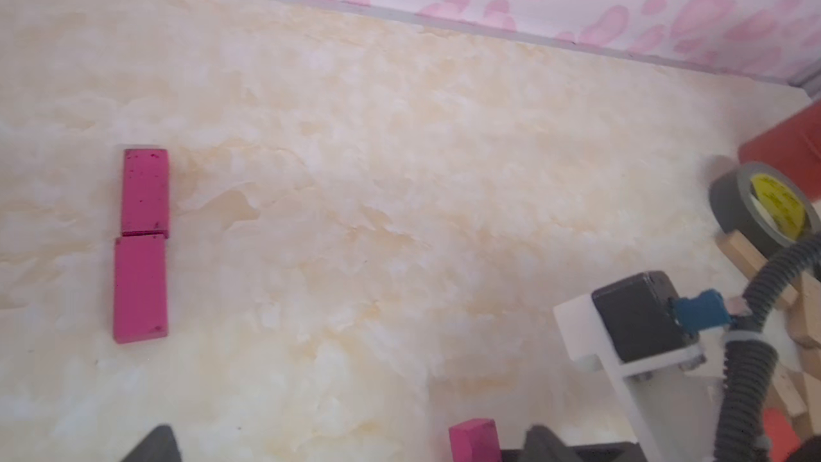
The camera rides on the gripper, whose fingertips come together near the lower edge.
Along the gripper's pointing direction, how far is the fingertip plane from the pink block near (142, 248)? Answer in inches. roughly 6.7 in
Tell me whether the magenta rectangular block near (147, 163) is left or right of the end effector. left
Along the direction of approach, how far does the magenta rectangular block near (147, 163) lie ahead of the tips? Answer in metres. roughly 0.218 m
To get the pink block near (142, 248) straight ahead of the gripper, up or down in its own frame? down
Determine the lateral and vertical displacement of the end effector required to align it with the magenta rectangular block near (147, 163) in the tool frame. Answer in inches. 5.6 in left, 1.0 in down
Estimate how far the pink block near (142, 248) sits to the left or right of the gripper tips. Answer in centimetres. 13.2 cm left
